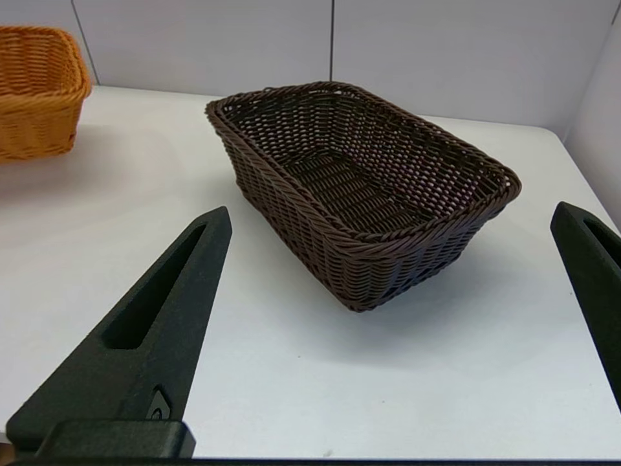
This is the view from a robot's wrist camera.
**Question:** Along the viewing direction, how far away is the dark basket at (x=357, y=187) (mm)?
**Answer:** 508mm

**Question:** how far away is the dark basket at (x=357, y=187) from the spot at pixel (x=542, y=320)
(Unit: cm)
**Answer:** 24.8cm

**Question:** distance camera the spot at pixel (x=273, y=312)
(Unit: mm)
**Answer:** 373mm

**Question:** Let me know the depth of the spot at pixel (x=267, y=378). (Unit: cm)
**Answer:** 32.0cm

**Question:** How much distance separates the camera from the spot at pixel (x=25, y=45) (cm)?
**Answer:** 58.3cm

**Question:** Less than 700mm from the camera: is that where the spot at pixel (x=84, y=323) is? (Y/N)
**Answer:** Y

